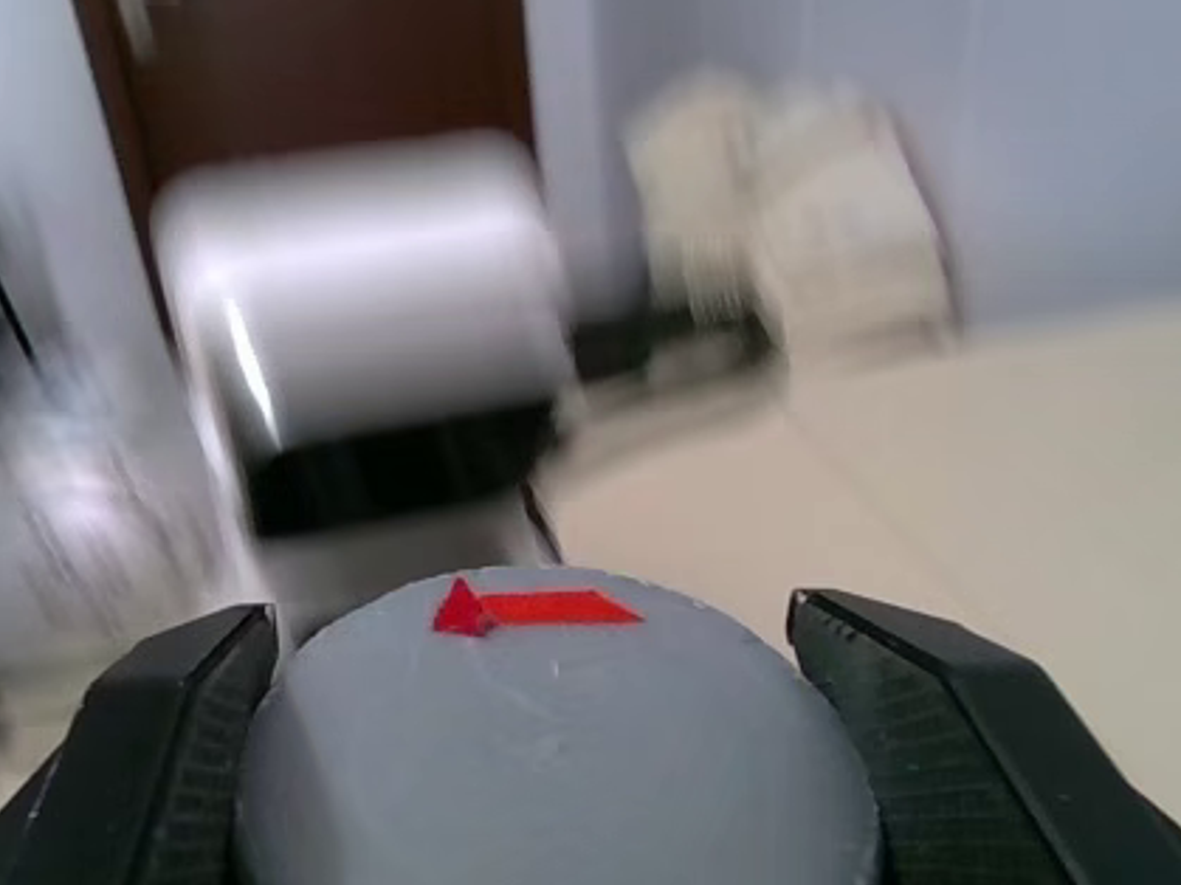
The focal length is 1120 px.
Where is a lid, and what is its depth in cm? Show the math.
Pixel: (553, 832)
Opposite edges: (243, 848), (877, 848)
Size in the image = 877 - 243 = 634 px
Actual size ≈ 4.4 cm
Distance from the camera = focal length × actual size / size in the image = 1120 × 4.4 / 634 = 7.8 cm
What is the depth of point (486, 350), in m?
0.11
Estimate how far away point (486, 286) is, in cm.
11.1
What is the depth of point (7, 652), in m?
0.24
